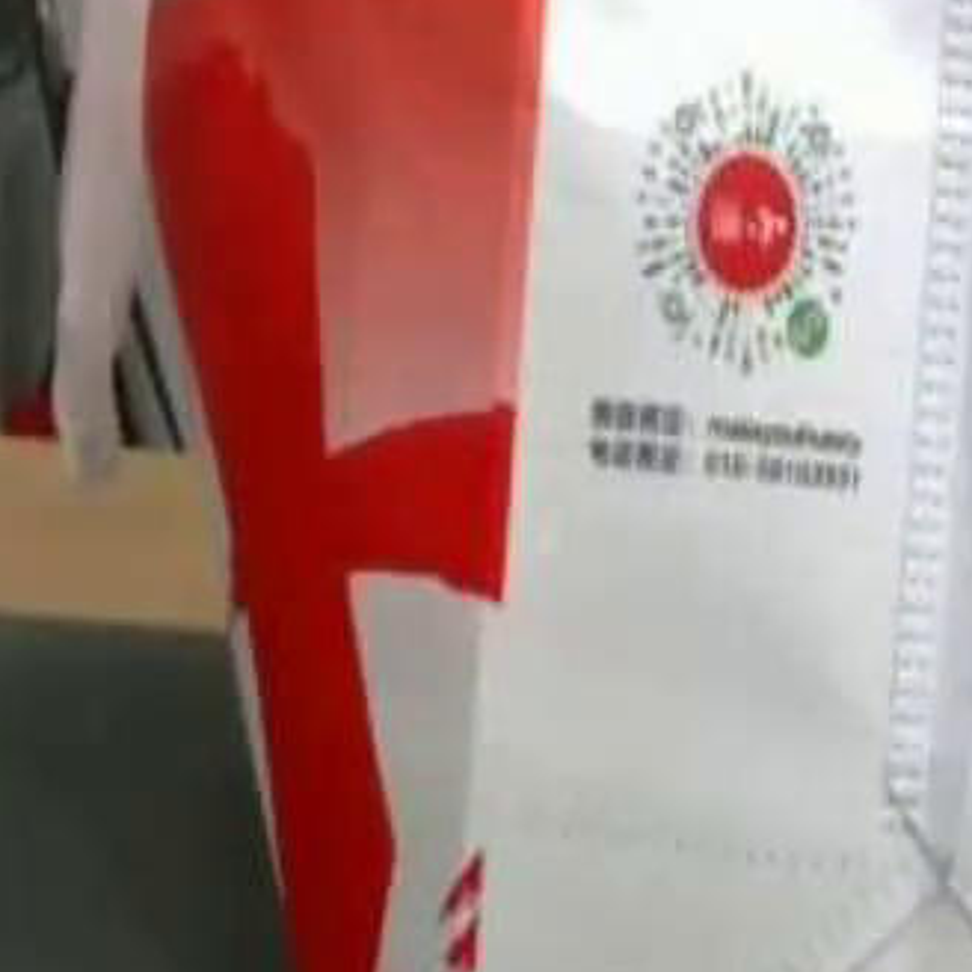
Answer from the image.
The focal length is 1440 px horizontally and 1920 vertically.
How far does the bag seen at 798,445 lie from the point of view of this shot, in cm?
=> About 30.3 cm.
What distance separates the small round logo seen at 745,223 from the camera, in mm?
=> 298 mm.
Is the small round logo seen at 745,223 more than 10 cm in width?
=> nope
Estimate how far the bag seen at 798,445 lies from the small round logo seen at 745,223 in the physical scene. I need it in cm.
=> About 3.7 cm apart.
